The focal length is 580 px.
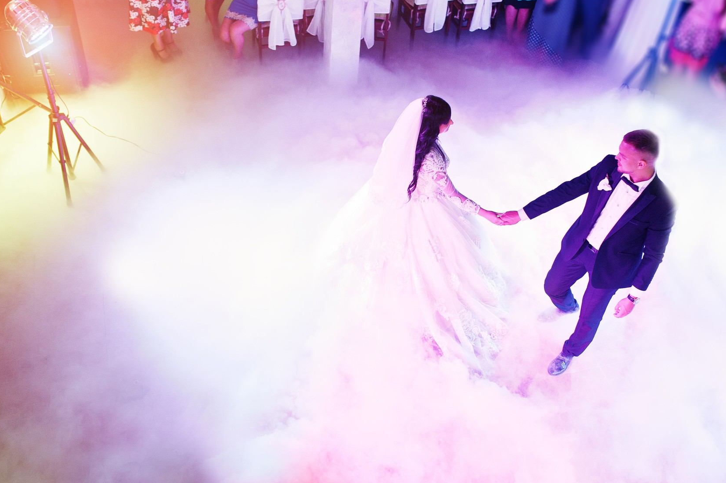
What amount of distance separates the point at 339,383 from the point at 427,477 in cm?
71

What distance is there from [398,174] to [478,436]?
1486mm

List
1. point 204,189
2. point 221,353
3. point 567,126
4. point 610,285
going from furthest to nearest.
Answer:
point 567,126, point 204,189, point 221,353, point 610,285

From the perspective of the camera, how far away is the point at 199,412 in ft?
10.6

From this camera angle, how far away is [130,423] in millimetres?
3162

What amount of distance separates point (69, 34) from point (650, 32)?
17.1ft

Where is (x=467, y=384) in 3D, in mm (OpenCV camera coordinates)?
(603, 826, 3314)

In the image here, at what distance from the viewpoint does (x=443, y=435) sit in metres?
3.12

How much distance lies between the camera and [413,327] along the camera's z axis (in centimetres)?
340

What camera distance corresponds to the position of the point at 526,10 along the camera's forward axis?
701 centimetres

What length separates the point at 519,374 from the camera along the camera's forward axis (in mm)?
3473

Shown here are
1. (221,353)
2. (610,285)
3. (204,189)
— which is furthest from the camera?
(204,189)

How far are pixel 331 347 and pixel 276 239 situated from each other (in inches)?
44.2

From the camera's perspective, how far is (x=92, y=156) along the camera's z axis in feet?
14.9

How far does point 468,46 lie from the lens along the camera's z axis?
6848mm

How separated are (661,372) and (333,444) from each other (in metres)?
2.09

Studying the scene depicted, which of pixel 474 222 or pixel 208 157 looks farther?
pixel 208 157

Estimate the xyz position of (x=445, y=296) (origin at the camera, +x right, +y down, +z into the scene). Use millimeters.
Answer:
(483, 320, 3355)

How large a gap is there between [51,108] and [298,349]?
246 centimetres

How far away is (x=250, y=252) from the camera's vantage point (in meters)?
4.16

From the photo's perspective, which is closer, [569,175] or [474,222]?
[474,222]

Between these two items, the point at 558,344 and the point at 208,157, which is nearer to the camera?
the point at 558,344

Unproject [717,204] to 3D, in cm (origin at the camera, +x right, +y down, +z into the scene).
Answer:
(304, -32, 483)
